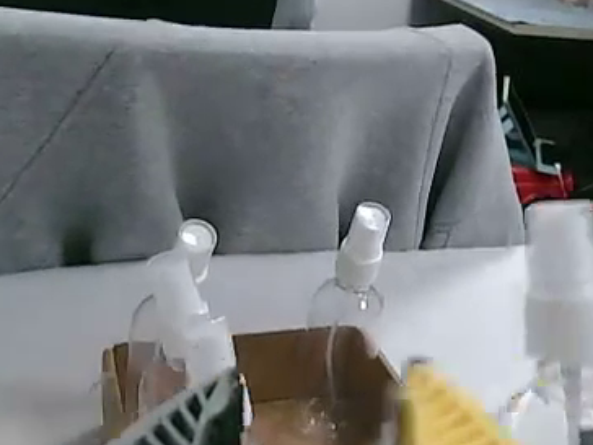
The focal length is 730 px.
sensor-to-surface at <46, 405> distance: 438 millimeters
the surface at <287, 64> distance from viewpoint: 482 millimeters
depth at the surface at <129, 154>: 479 millimeters
the surface at <266, 304> depth: 547 millimeters
nearer the camera, the surface at <346, 388> or the surface at <435, 49>: the surface at <346, 388>
estimated depth of the surface at <571, 2>: 2138 millimeters
